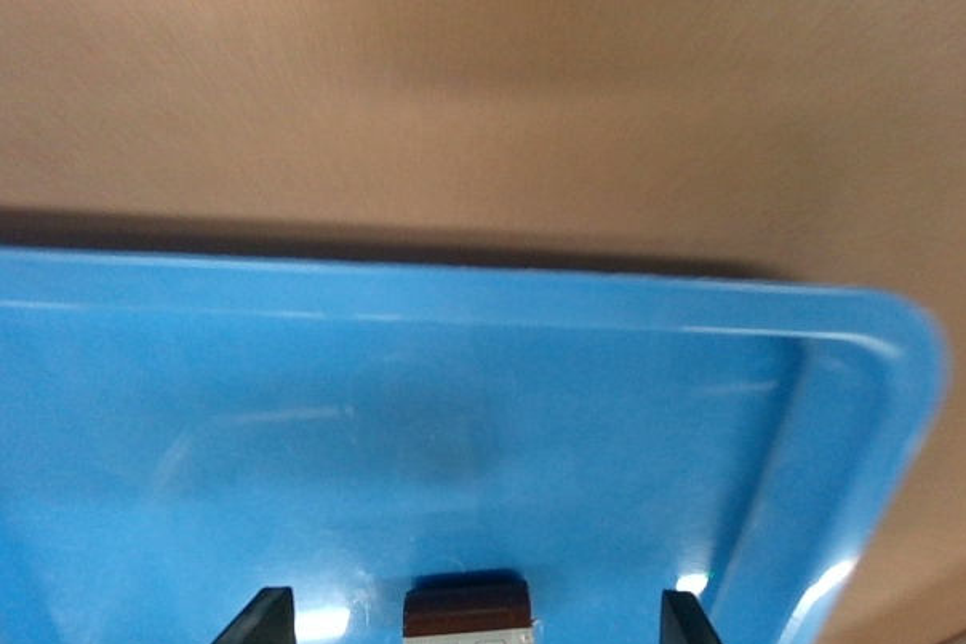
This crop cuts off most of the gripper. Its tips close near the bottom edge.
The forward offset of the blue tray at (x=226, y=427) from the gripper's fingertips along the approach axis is 3.4 cm.
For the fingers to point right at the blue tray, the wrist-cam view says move up.
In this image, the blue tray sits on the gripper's left.
